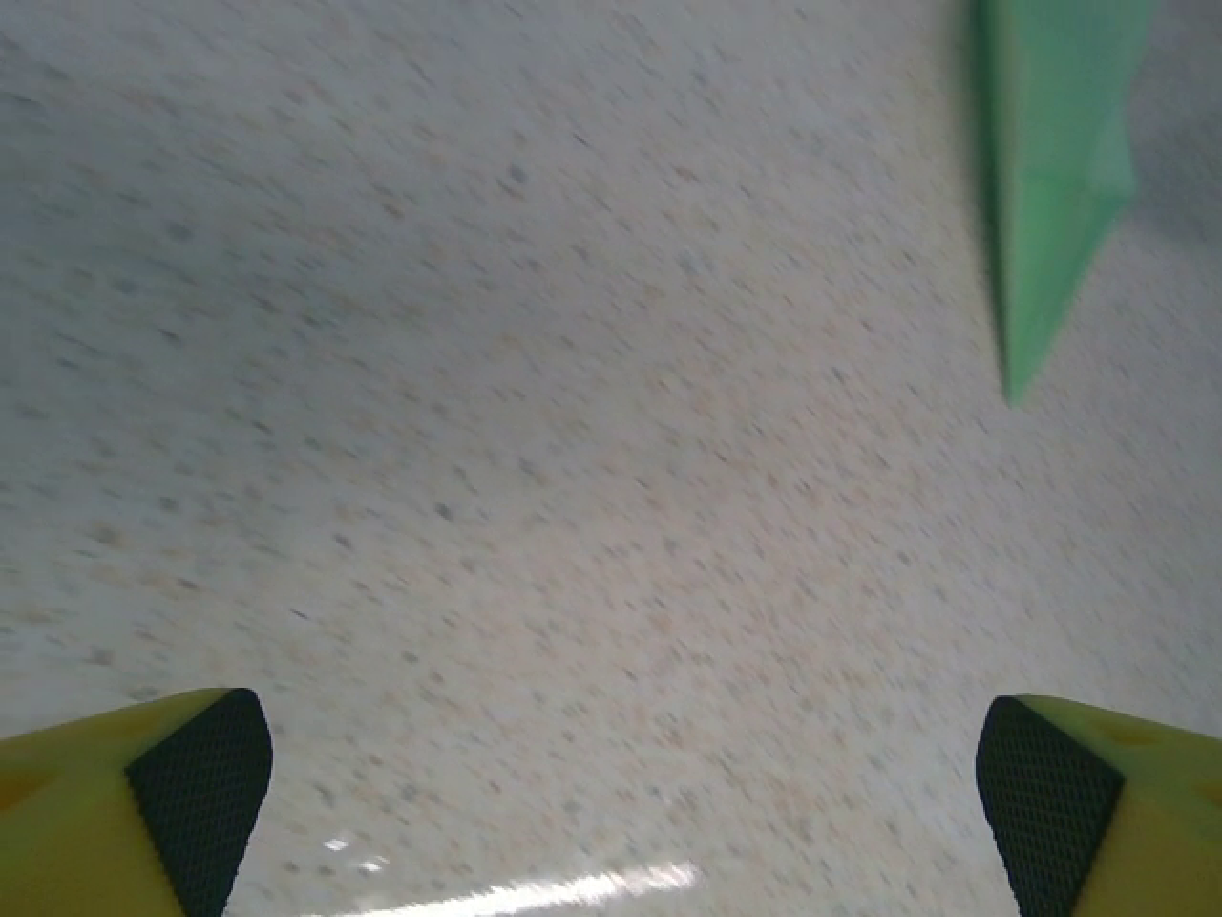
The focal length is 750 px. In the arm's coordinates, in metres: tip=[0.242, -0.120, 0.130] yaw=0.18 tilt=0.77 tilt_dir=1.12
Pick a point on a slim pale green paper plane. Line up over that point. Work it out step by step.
Slim pale green paper plane: pixel (1062, 62)
Spot straight below the gripper: (399, 635)
Error right in the picture ≈ 0.272 m
Error up in the picture ≈ 0.238 m
Picture right, in the arm's axes = (cos(yaw), sin(yaw)) = (cos(0.18), sin(0.18)) = (0.984, 0.179)
Picture up, in the arm's axes = (-sin(yaw), cos(yaw)) = (-0.179, 0.984)
Move = error right × picture right + error up × picture up = 0.272 × (0.984, 0.179) + 0.238 × (-0.179, 0.984) = (0.225, 0.283) m
Goal = tip + move = (0.242, -0.120) + (0.225, 0.283) = (0.467, 0.163) m
Length of the move = √(0.225² + 0.283²) = 0.362 m
Lined up already (within 0.02 m)? 0.362 ≥ 0.02, so no
